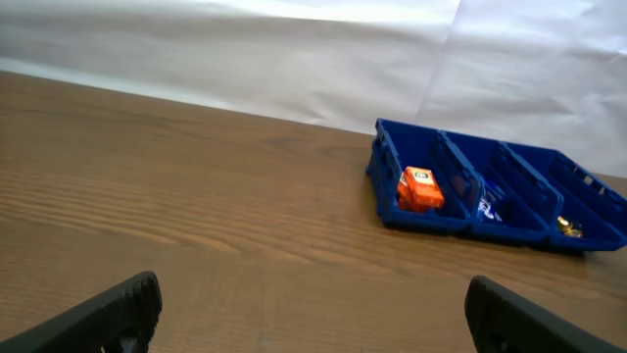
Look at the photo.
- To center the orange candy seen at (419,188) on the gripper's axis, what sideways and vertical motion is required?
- right: 121 mm, down: 113 mm
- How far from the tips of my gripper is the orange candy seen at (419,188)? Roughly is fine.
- 325 mm
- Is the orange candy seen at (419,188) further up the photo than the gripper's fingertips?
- yes
